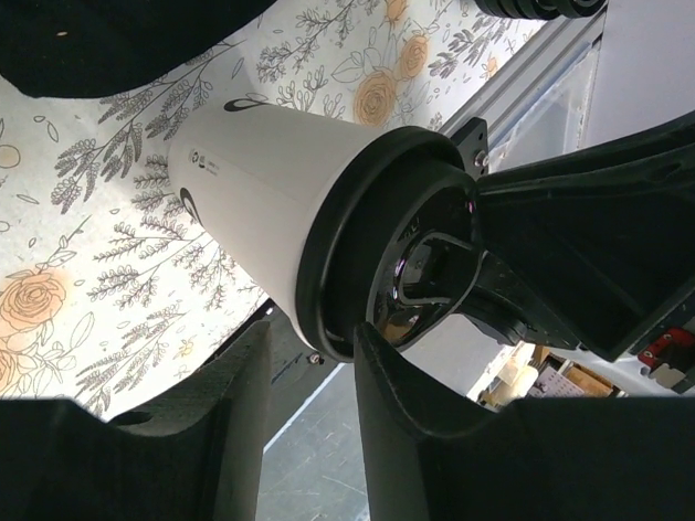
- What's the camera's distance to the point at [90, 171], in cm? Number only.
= 19.5
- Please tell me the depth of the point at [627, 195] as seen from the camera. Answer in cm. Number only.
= 14.7
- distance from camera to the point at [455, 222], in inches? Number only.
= 6.9
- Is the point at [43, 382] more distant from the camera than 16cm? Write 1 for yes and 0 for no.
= 1
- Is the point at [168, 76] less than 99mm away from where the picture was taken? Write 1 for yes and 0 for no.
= 0
